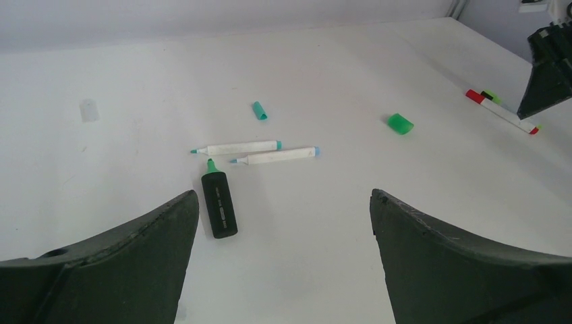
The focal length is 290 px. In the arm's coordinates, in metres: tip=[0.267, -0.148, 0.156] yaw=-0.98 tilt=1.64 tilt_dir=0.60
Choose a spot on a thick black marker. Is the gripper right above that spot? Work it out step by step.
Thick black marker: pixel (215, 182)
Spot straight below the gripper: (268, 297)
Gap right in the picture ≈ -0.063 m
Gap up in the picture ≈ 0.109 m
Picture right, in the arm's axes = (cos(yaw), sin(yaw)) = (cos(-0.98), sin(-0.98)) = (0.557, -0.830)
Picture up, in the arm's axes = (-sin(yaw), cos(yaw)) = (0.830, 0.557)
Move = gap right × picture right + gap up × picture up = -0.063 × (0.557, -0.830) + 0.109 × (0.830, 0.557) = (0.055, 0.113) m
Goal = tip + move = (0.267, -0.148) + (0.055, 0.113) = (0.322, -0.035) m
Length of the move = √(0.055² + 0.113²) = 0.126 m
Lined up (within 0.02 m)? 0.126 ≥ 0.02, so no
